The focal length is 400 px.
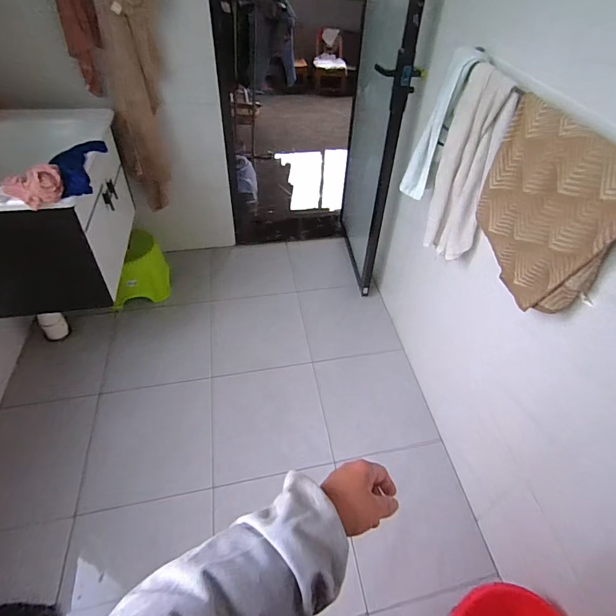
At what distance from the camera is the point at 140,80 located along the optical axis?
1.360 metres

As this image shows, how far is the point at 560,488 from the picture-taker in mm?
889

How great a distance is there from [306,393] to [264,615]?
121.1 cm

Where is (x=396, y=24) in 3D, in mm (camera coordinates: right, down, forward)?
(255, -822, 1047)

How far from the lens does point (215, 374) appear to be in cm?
159.7

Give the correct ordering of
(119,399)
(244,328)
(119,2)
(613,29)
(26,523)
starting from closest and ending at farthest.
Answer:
(613,29), (119,2), (26,523), (119,399), (244,328)

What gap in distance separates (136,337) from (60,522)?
65.7cm

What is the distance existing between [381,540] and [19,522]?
3.524 ft

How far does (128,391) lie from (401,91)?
142.9 centimetres

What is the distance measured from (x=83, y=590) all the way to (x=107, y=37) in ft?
5.379

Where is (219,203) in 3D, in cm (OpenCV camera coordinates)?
(-42.4, -51.4, 190.5)

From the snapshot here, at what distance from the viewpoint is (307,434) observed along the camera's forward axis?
1486 millimetres

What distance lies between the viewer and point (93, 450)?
4.780 ft

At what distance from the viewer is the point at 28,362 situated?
1654 mm

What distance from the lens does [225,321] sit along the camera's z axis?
5.860ft

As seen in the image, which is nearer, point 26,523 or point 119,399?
point 26,523

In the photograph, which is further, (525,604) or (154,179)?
(154,179)

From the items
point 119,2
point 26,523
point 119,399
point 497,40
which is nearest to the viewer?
point 497,40

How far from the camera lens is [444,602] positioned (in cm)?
114.6

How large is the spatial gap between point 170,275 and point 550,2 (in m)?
1.727

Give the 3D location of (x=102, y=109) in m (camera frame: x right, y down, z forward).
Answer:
(-0.714, -0.697, 1.358)

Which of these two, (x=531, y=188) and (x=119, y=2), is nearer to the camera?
(x=531, y=188)

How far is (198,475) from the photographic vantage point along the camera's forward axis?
1.399 m
